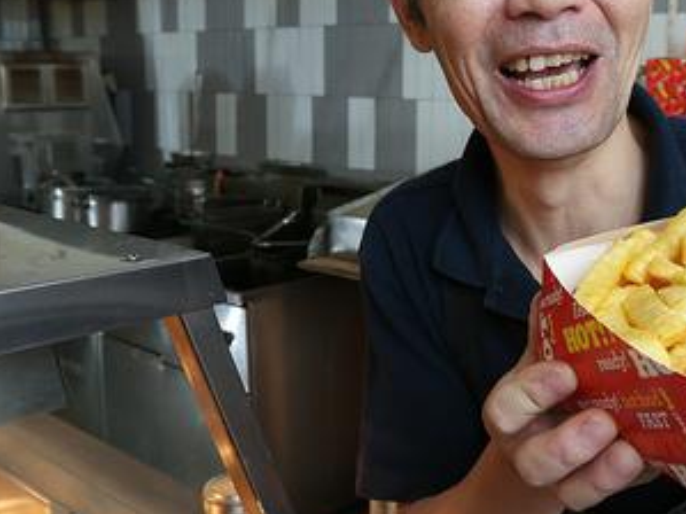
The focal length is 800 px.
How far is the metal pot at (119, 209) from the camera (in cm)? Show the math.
Edge pixels: (75, 209), (153, 209)
Real size ~ 33.1 cm
Apparent size = 153 - 75 = 78 px
Distance from the camera = focal length * real size / apparent size = 800 * 33.1 / 78 = 339.5 cm
